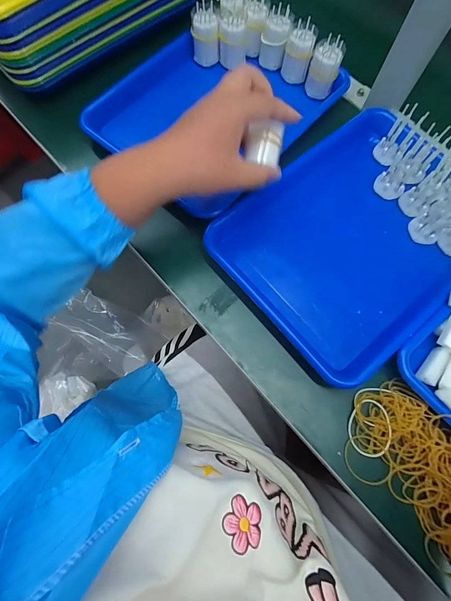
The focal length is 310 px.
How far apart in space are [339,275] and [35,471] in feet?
1.205

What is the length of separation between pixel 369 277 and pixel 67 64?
531mm

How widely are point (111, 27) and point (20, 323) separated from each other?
1.515 feet

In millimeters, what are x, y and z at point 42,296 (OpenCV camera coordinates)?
(-179, -4, 306)

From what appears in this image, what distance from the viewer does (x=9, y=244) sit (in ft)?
0.893

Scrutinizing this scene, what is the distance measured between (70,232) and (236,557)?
0.942 ft

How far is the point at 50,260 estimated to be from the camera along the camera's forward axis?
281 mm

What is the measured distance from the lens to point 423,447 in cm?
32.4

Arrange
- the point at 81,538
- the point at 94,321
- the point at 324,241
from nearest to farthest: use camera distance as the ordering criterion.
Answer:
the point at 81,538
the point at 324,241
the point at 94,321

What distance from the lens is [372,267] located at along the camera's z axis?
402mm

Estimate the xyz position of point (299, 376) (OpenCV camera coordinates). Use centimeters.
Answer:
(8.6, 8.7, 36.0)

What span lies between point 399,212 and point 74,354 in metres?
1.043

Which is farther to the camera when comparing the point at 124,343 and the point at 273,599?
the point at 124,343

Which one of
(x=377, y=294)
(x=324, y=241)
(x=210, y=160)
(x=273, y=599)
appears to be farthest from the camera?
(x=324, y=241)

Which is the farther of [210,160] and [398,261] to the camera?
[398,261]

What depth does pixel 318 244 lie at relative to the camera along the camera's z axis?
42.3 centimetres

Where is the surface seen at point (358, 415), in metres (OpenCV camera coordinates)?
(0.143, 0.124, 0.337)

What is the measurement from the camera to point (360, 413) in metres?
0.337

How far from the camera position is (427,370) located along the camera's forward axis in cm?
34.0

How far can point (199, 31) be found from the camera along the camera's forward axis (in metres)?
0.440

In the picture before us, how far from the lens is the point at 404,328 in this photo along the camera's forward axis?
35.0 cm

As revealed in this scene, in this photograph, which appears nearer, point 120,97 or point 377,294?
point 377,294

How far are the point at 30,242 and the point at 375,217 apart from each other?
0.405 meters
